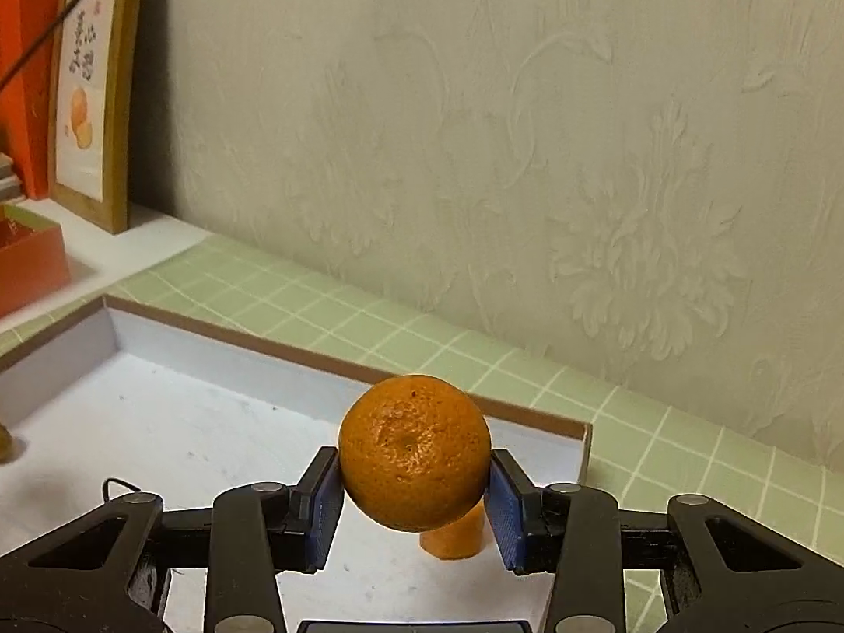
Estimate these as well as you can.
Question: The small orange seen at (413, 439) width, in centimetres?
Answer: 3.5 centimetres

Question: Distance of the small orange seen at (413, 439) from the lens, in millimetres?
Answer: 127 millimetres

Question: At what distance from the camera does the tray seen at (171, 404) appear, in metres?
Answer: 0.337 metres

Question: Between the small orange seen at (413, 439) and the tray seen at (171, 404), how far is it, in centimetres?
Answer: 26.1 centimetres

